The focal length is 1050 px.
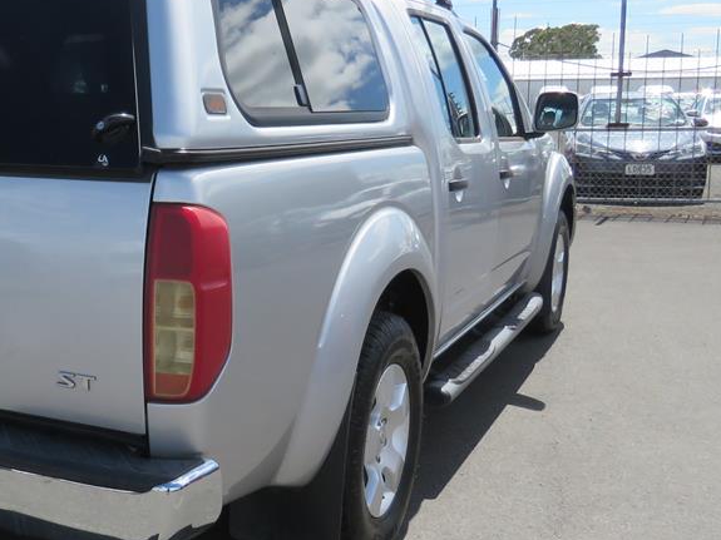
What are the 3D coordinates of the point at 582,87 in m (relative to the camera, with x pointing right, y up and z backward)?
(8.10, 6.83, -40.76)

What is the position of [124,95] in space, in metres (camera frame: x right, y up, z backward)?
(-0.56, 0.42, -2.46)

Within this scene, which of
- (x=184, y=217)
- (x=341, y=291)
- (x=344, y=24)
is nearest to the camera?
(x=184, y=217)

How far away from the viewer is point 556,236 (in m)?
6.46

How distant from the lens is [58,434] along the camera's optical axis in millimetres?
2458

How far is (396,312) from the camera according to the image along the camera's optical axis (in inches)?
147

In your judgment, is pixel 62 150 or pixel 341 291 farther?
pixel 341 291

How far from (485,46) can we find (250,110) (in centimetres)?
314

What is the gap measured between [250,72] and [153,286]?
2.59 ft

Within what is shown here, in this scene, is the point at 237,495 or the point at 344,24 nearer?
the point at 237,495

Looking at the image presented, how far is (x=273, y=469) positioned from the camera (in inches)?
111

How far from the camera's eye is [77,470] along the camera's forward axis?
7.52 feet

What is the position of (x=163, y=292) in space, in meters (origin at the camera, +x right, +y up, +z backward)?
(-0.44, -0.05, -2.33)

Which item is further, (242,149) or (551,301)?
(551,301)

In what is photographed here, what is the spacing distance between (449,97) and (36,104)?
2.32 meters

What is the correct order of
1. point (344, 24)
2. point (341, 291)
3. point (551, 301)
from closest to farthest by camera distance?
1. point (341, 291)
2. point (344, 24)
3. point (551, 301)

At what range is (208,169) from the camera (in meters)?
2.46

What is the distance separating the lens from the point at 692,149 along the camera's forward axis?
49.0 feet

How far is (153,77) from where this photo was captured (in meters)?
2.45

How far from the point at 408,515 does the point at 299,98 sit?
1687 mm

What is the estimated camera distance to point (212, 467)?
2.42 metres

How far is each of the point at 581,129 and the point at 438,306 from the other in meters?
12.0

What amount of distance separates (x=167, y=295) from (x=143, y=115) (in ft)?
1.42
